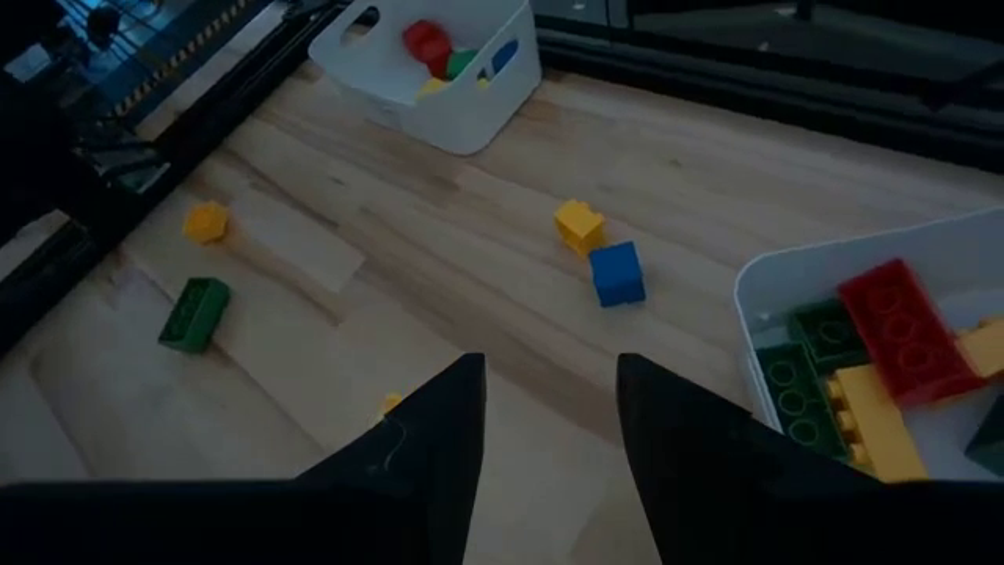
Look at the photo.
Copying the photo's arrangement of the small yellow block at column 576, row 220 and the green block at column 185, row 335 onto a shelf, which side would the green block at column 185, row 335 occupy, left or right?
=> Left
If the green block at column 185, row 335 and the blue block at column 618, row 283 are sorted by x with reverse=True, which ends up last, the green block at column 185, row 335 or the blue block at column 618, row 283?
=> The green block
